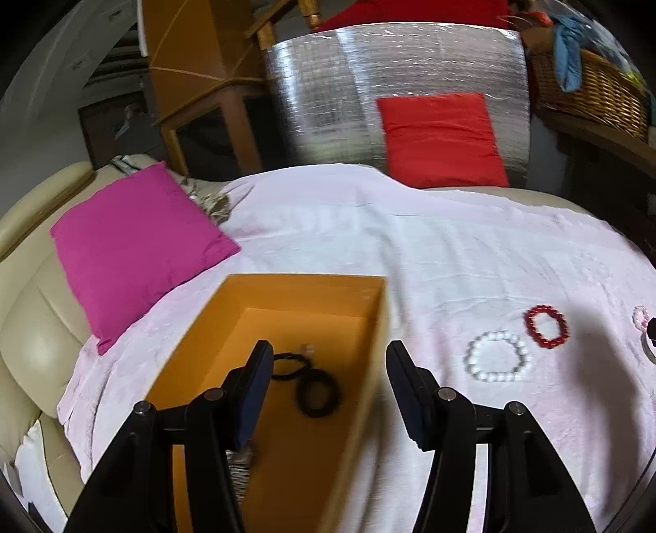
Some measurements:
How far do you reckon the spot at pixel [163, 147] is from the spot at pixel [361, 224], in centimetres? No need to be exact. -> About 97 cm
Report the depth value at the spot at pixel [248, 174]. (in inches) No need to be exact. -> About 34 in
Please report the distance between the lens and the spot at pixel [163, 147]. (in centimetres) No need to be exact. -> About 81 cm
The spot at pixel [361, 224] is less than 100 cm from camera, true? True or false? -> True
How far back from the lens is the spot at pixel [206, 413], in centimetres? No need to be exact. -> About 7 cm
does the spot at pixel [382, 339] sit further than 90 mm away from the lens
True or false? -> True
